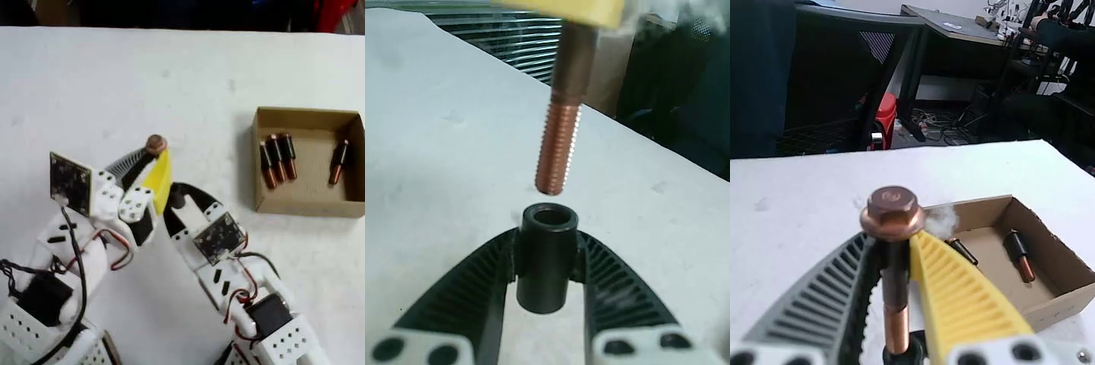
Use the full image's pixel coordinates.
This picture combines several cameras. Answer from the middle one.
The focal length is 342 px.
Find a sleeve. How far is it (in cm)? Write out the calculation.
Location: (547, 262)
Opposite edges: (546, 202), (546, 314)
Apparent size = 314 - 202 = 112 px
Real size: about 4.2 cm
Depth = focal length * real size / apparent size = 342 * 4.2 / 112 = 12.8 cm
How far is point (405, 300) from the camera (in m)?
0.214
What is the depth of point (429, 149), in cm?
33.8
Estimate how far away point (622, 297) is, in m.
0.095
